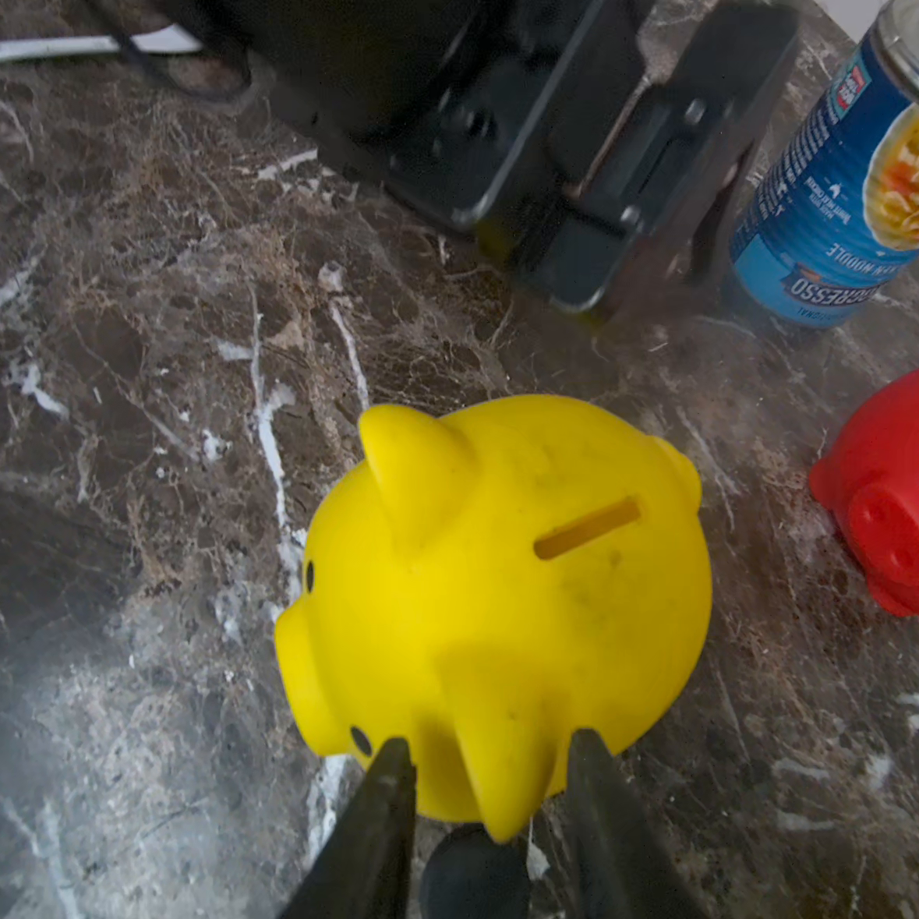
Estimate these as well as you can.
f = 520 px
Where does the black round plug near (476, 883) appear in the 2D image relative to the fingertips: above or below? The black round plug near (476, 883) appears below the fingertips in the 2D image.
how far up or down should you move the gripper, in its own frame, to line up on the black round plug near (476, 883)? It's 9.7cm down.
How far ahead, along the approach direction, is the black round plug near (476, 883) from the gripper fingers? Roughly 3.0cm ahead of the tips.
